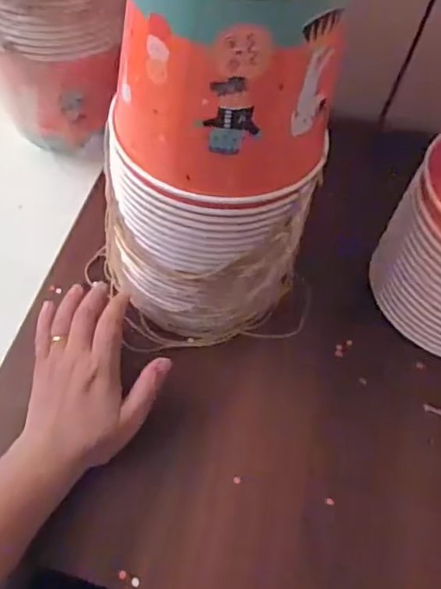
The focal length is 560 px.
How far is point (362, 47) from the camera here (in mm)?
633

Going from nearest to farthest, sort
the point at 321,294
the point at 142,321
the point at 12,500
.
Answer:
the point at 12,500
the point at 142,321
the point at 321,294

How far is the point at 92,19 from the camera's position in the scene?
0.51m

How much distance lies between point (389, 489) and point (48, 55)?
0.49 metres

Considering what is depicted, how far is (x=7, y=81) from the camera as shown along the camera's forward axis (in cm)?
53.8

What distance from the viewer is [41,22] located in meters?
0.50

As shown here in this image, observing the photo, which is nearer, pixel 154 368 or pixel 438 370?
pixel 154 368

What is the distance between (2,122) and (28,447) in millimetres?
429

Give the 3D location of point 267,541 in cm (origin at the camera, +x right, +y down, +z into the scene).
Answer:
(3.1, 18.3, 44.1)

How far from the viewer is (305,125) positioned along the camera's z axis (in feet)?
1.19

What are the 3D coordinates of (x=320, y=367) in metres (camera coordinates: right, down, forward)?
(0.085, 0.064, 0.527)

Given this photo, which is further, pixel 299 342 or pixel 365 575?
pixel 299 342

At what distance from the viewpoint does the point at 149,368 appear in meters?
0.45

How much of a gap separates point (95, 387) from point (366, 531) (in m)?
0.23

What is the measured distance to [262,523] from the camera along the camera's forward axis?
0.45 meters

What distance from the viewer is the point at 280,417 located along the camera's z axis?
49.9 centimetres

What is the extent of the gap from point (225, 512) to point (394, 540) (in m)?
0.12

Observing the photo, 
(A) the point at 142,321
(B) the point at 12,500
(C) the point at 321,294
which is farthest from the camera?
(C) the point at 321,294

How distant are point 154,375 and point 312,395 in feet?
0.48

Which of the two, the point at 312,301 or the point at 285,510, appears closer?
the point at 285,510

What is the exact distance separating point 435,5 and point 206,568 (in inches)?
22.32

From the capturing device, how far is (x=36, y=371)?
44.3 centimetres

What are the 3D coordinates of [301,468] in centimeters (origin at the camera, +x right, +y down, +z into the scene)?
(6.1, 13.8, 47.6)
